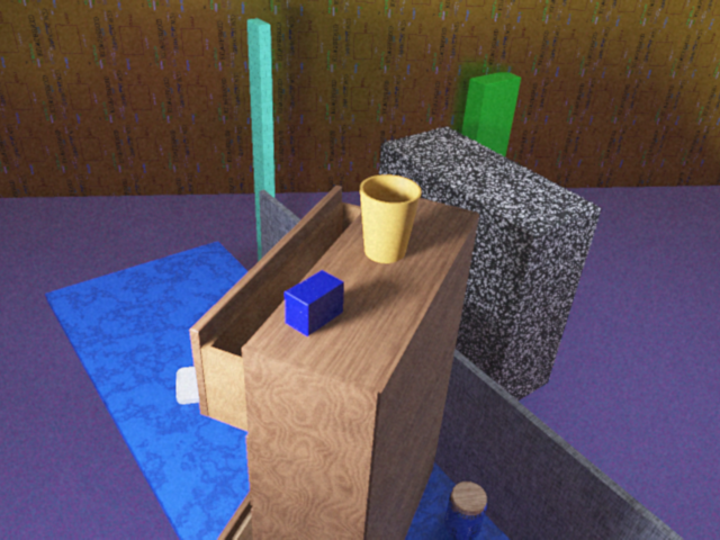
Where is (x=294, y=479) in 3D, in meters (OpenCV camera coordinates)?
(-0.089, 0.284, 0.879)

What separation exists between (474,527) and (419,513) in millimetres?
129

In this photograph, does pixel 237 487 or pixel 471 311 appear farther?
pixel 471 311

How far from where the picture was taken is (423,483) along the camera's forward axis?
1.359 metres

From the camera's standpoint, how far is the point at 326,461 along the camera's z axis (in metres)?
0.830

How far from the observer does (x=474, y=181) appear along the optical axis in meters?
2.496

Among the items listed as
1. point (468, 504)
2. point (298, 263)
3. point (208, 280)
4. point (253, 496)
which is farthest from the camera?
point (208, 280)

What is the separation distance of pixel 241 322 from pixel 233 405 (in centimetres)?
11.3

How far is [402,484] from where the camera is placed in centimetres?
107.3

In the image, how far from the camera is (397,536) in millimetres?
1196

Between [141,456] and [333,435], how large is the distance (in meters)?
0.825

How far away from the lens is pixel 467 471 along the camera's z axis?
167.8 centimetres

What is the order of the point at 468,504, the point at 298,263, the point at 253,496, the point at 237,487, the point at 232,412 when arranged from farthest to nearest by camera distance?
the point at 237,487, the point at 468,504, the point at 298,263, the point at 253,496, the point at 232,412

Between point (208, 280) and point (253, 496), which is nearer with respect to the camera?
point (253, 496)

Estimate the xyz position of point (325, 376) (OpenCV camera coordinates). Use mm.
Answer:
(-39, 122, 745)

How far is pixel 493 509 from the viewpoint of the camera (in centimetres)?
163.4

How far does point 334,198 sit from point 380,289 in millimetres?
292

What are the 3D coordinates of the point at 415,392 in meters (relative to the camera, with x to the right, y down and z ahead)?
(0.082, 0.180, 0.949)

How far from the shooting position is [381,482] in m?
0.887

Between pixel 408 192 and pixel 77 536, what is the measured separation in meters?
1.920

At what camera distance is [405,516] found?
122.9 centimetres

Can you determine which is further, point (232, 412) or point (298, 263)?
point (298, 263)

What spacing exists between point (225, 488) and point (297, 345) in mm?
746
